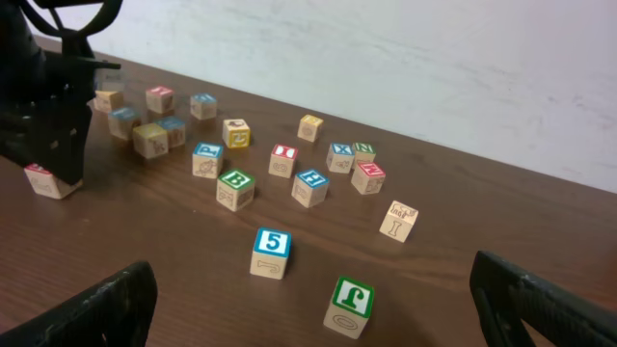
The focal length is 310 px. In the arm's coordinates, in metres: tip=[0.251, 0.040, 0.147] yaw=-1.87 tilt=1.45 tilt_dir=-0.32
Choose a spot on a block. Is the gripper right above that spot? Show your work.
Block: pixel (348, 313)
Where the gripper would land: below the picture
Gap right in the picture ≈ 0.056 m
Gap up in the picture ≈ 0.083 m
Picture right, in the arm's axes = (cos(yaw), sin(yaw)) = (cos(-1.87), sin(-1.87)) = (-0.295, -0.956)
Picture up, in the arm's axes = (-sin(yaw), cos(yaw)) = (0.956, -0.295)
Move = gap right × picture right + gap up × picture up = 0.056 × (-0.295, -0.956) + 0.083 × (0.956, -0.295) = (0.063, -0.078) m
Goal = tip + move = (0.251, 0.040) + (0.063, -0.078) = (0.314, -0.038) m
Distance to move = √(0.063² + (-0.078)²) = 0.100 m
Lined up (within 0.02 m)? 0.100 ≥ 0.02, so no
